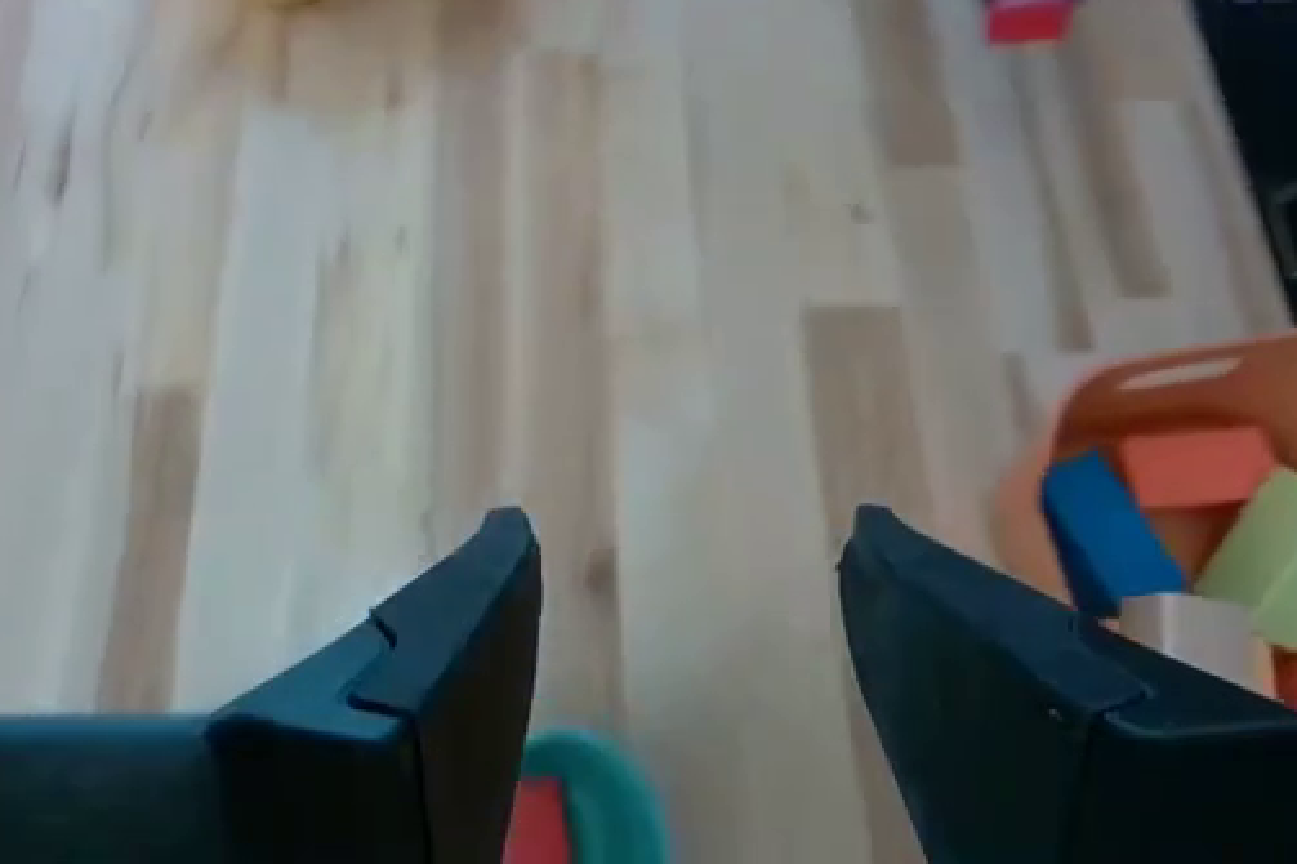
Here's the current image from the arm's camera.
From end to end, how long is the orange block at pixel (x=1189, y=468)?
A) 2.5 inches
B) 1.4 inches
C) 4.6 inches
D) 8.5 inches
A
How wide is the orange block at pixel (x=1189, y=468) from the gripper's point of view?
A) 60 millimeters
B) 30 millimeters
B
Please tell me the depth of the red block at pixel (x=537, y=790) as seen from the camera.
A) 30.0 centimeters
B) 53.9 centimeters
A
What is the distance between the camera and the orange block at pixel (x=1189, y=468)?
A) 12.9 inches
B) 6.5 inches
A
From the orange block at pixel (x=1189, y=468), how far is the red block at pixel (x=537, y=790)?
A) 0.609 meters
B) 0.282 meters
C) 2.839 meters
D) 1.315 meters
B
